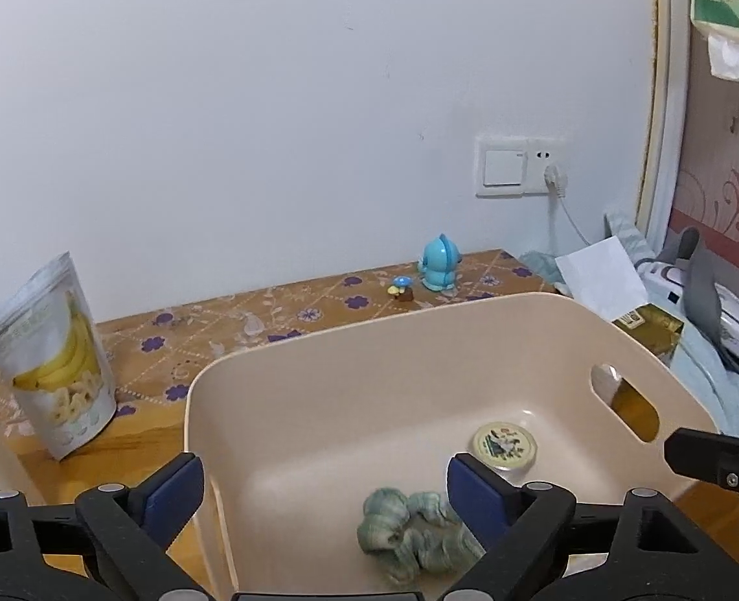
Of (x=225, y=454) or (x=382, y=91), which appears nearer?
(x=225, y=454)

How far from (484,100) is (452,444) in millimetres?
479

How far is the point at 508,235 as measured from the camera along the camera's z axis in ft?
2.47

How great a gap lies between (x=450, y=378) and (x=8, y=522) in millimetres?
342

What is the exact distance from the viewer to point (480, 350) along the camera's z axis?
0.38 meters

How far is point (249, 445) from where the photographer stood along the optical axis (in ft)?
1.08

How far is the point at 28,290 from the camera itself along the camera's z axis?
0.33 m

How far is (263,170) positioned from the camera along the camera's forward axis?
0.57 m

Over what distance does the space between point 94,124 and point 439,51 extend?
43.5 centimetres

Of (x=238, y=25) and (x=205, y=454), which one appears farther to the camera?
(x=238, y=25)

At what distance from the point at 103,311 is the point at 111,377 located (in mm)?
167

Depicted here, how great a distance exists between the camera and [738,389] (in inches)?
20.53

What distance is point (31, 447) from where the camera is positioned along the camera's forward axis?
1.209 ft

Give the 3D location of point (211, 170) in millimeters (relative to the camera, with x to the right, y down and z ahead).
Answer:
(-185, -159, 541)

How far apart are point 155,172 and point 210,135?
3.03 inches

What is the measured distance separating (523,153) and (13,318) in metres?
0.68

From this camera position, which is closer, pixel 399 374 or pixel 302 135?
pixel 399 374

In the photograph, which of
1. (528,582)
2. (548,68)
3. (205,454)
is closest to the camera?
(528,582)

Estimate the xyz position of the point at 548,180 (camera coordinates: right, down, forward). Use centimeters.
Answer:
(28.7, -19.5, 72.2)

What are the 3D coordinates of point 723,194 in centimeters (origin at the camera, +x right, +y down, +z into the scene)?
(62.4, -20.1, 66.7)

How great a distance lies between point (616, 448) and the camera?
0.33 m

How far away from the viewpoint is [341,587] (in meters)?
0.27

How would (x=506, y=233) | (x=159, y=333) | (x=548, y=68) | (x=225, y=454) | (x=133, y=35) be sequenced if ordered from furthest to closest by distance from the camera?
1. (x=506, y=233)
2. (x=548, y=68)
3. (x=159, y=333)
4. (x=133, y=35)
5. (x=225, y=454)
